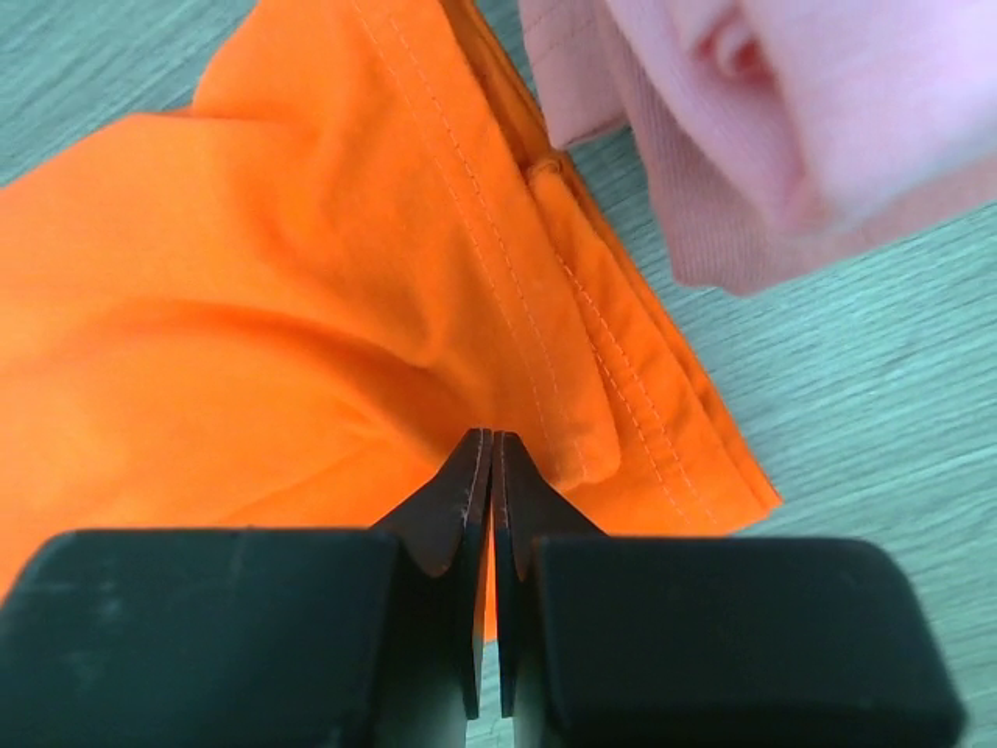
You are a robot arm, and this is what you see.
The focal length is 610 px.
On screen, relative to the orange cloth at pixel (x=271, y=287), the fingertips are lower.
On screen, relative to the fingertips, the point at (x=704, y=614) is lower.
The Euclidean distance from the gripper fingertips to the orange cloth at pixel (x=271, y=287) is 68 mm.
